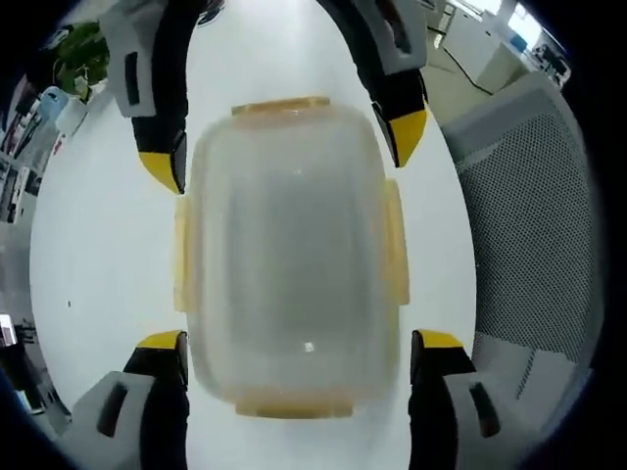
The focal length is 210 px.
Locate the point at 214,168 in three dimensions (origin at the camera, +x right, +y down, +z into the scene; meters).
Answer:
(-0.092, -0.066, 0.181)

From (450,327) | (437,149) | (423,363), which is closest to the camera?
(423,363)

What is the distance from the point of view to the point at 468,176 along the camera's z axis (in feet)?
0.618

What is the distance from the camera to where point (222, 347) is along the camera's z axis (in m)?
0.158

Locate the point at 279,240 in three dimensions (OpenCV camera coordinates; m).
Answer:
(-0.023, 0.003, 0.167)

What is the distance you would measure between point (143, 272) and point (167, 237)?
51 mm

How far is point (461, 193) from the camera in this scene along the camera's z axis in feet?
0.570

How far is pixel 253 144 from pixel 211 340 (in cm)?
19.0

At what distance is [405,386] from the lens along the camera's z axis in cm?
14.2

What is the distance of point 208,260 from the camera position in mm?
166

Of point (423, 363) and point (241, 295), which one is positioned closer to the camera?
point (423, 363)

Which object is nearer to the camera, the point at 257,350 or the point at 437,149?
the point at 257,350

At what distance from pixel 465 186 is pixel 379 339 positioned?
0.204 meters

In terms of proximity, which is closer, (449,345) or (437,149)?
(449,345)

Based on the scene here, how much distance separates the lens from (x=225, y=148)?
7.26 inches

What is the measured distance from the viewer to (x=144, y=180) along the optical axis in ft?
0.601

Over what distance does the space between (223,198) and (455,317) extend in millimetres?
247

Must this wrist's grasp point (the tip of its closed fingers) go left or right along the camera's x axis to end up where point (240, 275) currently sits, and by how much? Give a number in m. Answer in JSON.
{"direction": "left", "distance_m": 0.054}

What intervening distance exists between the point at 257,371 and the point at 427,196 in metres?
0.227

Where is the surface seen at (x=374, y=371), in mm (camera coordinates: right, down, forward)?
(58, 118, 147)

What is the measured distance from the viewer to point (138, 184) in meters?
0.183

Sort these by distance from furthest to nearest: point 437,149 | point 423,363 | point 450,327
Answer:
point 437,149 → point 450,327 → point 423,363

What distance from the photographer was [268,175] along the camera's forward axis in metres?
0.178

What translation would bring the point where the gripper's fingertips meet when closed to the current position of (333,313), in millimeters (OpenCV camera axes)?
(23, 11, 33)

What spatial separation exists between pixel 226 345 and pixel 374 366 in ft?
0.434

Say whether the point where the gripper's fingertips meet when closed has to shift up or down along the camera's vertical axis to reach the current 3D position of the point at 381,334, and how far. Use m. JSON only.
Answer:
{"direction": "down", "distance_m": 0.031}

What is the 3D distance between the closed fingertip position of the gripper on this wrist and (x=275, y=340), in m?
0.057
